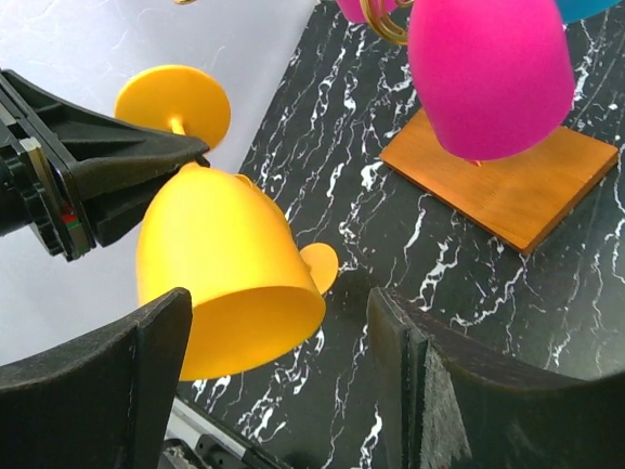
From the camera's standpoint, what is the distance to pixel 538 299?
380 millimetres

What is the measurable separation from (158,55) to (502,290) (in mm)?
550

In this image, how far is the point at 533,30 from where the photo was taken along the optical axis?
0.204 meters

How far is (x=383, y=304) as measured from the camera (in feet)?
0.407

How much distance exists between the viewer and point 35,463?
60 millimetres

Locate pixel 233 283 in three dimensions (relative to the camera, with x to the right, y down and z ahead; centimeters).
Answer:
(-3.1, 1.9, 16.8)

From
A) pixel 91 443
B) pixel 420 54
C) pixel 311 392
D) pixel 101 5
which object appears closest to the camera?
pixel 91 443

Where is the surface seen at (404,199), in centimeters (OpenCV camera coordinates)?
(10.8, -4.1, 50.5)

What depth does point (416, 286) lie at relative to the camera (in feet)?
1.478

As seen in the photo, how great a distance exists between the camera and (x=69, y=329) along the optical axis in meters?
0.580

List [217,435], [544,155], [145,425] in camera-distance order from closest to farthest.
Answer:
[145,425] → [544,155] → [217,435]

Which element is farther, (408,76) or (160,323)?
(408,76)

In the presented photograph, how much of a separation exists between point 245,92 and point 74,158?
0.579 metres

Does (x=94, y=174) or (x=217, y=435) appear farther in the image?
(x=217, y=435)

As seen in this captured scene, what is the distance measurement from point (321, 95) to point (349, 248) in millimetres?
282

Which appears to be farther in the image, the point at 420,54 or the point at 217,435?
the point at 217,435

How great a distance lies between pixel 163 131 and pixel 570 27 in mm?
467

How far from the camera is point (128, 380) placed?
0.296ft

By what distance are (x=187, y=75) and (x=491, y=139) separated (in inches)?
7.16

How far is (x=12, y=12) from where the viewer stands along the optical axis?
0.480 metres

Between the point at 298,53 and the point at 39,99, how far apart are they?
0.595m

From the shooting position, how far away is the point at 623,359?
329mm

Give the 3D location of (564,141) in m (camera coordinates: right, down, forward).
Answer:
(0.237, -0.087, 0.406)
